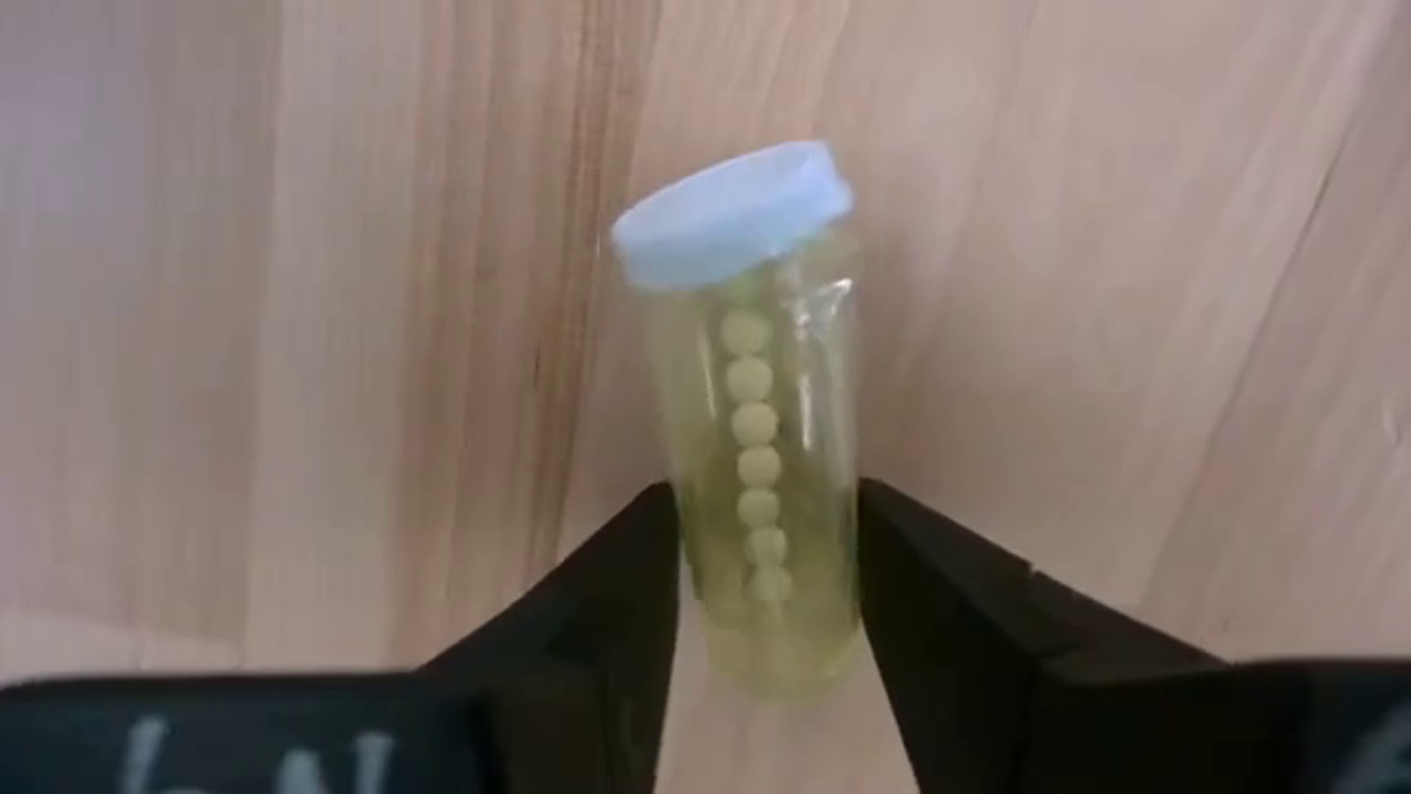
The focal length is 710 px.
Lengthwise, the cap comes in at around 2.9 cm.
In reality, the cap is 1.4 cm wide.
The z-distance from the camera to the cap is 8.7 cm.
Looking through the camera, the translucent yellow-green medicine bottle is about 9.5 cm away.
